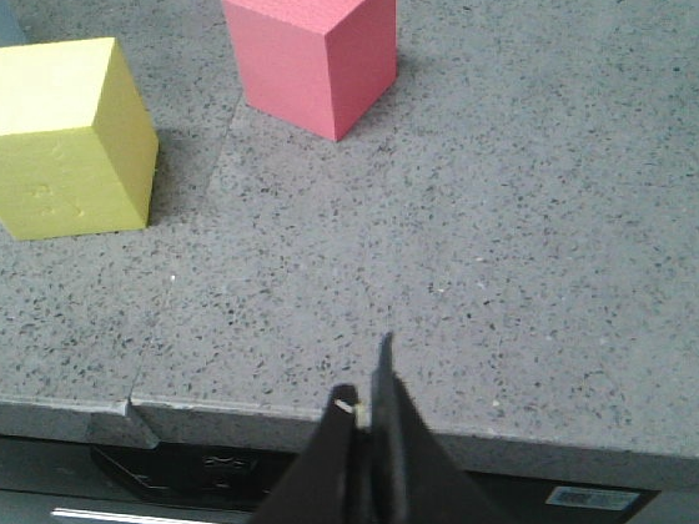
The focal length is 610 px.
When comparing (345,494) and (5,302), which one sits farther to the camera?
(5,302)

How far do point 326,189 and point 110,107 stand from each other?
0.100 meters

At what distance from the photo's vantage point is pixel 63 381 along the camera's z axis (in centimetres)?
24.3

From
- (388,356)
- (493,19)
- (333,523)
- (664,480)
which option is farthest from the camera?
(493,19)

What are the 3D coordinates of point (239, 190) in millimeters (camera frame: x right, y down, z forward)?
(-54, -35, 299)

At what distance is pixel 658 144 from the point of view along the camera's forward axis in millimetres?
302

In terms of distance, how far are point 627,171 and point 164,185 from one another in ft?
0.733

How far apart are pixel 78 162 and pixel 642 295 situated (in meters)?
0.235

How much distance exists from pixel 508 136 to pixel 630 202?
0.222ft

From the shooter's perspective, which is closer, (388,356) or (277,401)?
(388,356)

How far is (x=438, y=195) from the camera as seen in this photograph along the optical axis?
0.290 metres

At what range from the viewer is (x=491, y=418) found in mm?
223

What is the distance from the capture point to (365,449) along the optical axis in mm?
93

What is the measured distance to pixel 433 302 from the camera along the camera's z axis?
0.834 feet

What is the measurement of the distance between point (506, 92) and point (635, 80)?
70mm

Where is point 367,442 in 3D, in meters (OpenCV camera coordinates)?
(0.003, 0.027, 0.094)

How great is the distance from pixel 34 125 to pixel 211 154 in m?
0.091

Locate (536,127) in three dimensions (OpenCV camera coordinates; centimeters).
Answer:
(9.6, -6.9, 31.4)

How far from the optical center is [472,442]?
0.224 metres

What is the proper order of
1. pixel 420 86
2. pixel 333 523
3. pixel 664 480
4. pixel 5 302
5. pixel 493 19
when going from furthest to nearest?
pixel 493 19 → pixel 420 86 → pixel 5 302 → pixel 664 480 → pixel 333 523

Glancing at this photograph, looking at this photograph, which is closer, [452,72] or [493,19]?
[452,72]

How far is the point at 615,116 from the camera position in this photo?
316 mm

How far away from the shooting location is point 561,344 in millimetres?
239
